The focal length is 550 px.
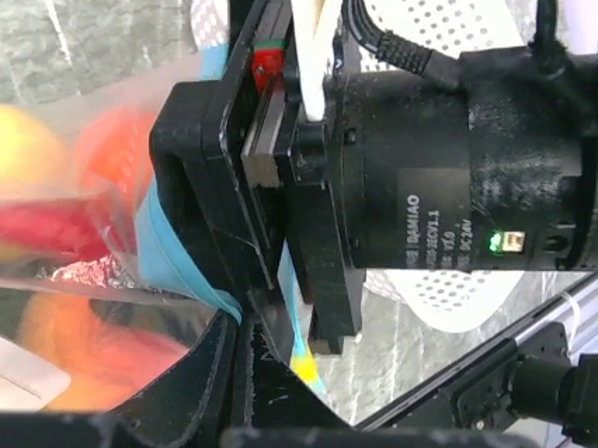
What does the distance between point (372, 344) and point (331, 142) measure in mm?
392

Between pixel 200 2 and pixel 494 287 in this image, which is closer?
pixel 200 2

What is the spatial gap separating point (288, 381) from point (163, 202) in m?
0.06

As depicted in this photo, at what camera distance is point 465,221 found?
13.5cm

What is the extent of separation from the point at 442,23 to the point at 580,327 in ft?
1.38

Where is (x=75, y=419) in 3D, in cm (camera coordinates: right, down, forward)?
(-1.4, 1.2, 3.2)

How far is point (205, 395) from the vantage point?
0.09 m

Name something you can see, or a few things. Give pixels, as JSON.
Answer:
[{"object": "teal zipper", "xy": [176, 268]}]

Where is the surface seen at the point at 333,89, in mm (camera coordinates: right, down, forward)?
(8, -31, 128)

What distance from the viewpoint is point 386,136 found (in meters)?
0.14

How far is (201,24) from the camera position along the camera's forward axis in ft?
1.29

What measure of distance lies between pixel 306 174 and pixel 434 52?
0.162 ft

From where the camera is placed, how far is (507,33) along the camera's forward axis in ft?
1.56

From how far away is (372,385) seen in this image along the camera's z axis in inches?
19.18

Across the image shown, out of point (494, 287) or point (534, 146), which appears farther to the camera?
point (494, 287)

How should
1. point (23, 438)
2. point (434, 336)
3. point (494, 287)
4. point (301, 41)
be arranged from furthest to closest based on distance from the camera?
point (434, 336) > point (494, 287) > point (301, 41) > point (23, 438)

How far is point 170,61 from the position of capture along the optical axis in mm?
388

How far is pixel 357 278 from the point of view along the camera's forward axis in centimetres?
15.9
